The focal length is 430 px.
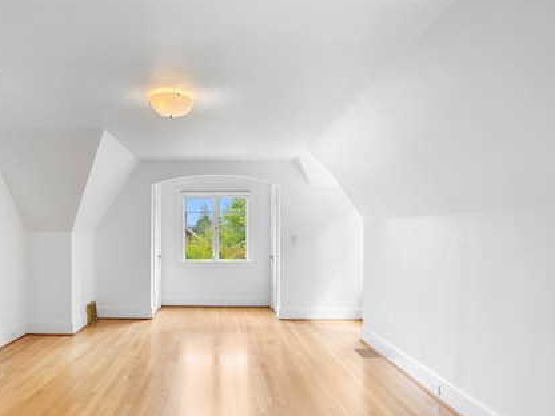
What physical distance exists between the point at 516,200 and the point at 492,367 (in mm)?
1111

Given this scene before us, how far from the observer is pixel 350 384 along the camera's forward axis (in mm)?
3898

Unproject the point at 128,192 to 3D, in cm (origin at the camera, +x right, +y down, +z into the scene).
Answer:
(-233, -24, 655)

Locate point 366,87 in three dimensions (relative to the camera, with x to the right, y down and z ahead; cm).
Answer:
(65, -90, 346)

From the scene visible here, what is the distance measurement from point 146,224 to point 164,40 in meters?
4.47

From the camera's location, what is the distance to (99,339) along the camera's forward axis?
5146 millimetres

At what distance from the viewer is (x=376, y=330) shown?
5123 mm

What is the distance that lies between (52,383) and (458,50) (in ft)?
12.9

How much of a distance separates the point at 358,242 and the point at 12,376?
5052 millimetres

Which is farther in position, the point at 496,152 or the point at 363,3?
the point at 496,152

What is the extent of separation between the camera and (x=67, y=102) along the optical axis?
3.56 meters

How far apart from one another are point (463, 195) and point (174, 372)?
2940mm

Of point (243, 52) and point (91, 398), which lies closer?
point (243, 52)

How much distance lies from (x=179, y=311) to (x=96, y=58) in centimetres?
527

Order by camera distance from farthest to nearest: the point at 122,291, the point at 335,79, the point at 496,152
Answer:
the point at 122,291 → the point at 335,79 → the point at 496,152

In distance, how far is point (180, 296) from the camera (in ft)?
25.2

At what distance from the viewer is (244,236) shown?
8.00 metres

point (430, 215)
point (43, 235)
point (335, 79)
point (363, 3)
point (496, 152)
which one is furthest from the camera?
point (43, 235)

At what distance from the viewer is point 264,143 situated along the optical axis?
5398 mm

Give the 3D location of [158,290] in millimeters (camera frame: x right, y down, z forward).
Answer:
(-2094, 1436, 7303)

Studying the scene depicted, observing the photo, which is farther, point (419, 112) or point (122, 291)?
point (122, 291)

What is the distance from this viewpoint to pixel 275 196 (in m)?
7.47

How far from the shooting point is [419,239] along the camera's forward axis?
4168mm
